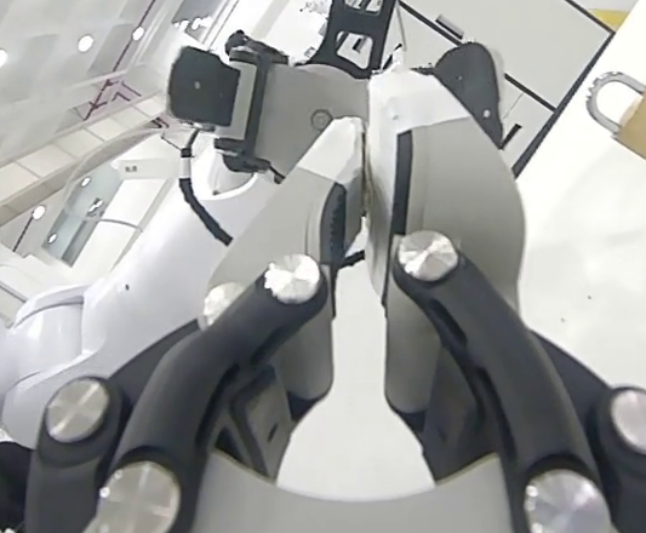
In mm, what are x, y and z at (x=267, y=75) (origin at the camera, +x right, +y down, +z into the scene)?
(-23, -84, 249)

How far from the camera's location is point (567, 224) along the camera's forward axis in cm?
43.5

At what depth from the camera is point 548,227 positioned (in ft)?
1.510

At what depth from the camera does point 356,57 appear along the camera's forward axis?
0.283 metres

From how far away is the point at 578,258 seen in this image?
405 mm

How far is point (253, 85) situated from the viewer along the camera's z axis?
0.249 meters

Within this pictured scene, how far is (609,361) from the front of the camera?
335mm

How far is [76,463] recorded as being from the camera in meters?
0.077

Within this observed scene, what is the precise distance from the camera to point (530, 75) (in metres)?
2.172

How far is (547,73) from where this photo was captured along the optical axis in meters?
2.159

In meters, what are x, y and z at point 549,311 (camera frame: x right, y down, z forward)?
(0.156, 0.031, 0.409)

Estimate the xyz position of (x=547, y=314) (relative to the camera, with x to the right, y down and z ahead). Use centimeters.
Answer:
(15.5, 3.2, 41.1)
